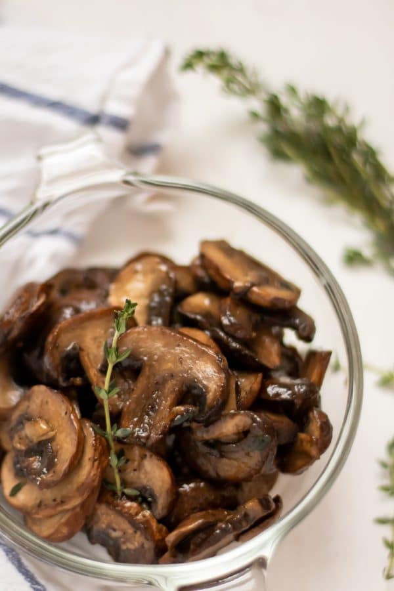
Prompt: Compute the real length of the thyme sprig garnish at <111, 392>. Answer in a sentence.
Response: End to end, the thyme sprig garnish at <111, 392> spans about 0.059 m.

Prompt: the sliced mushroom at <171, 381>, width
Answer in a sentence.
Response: Side to side, the width of the sliced mushroom at <171, 381> is about 0.036 m.

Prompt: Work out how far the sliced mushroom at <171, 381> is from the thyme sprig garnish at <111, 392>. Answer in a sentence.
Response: The thyme sprig garnish at <111, 392> lies at a distance from the sliced mushroom at <171, 381> of about 0.020 m.

